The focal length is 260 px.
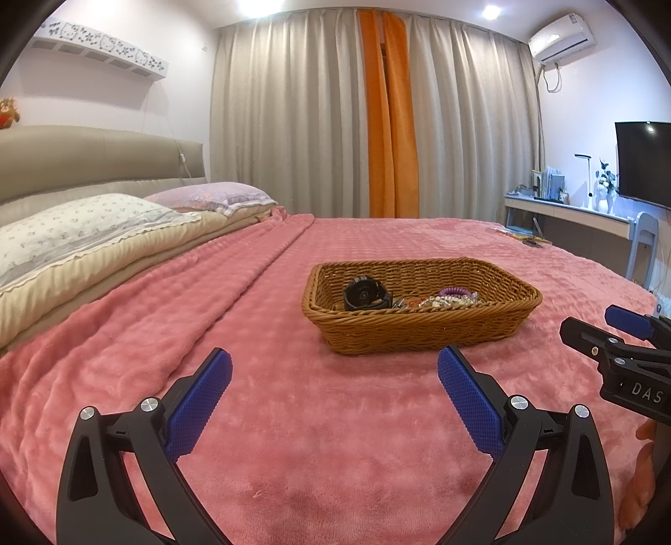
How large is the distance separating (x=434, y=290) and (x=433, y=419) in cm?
25.0

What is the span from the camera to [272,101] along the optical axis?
177.5cm

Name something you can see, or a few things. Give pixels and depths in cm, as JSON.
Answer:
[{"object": "black watch", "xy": [366, 294], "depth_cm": 34.8}, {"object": "wicker basket", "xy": [420, 336], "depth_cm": 25.7}, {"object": "pink blanket", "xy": [210, 336], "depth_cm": 30.1}]

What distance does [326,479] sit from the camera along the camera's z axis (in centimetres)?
13.1

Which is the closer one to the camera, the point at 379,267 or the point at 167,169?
the point at 379,267

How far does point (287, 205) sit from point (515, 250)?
174.5 centimetres

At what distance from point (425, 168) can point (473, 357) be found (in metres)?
2.041

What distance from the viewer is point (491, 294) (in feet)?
1.117

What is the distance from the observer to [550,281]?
1.411 ft

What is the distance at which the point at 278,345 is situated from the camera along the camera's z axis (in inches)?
11.38

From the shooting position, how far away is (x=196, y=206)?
795mm

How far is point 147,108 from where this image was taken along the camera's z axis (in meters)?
1.024

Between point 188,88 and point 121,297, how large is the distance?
2.050 m

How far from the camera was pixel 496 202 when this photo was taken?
75.71 inches

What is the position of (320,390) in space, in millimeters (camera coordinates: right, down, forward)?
(-14, 102, 217)

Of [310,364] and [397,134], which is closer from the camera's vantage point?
[310,364]

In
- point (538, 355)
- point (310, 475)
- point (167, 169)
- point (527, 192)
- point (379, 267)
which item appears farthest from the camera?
point (527, 192)

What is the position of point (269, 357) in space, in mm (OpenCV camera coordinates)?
(-72, 86, 265)
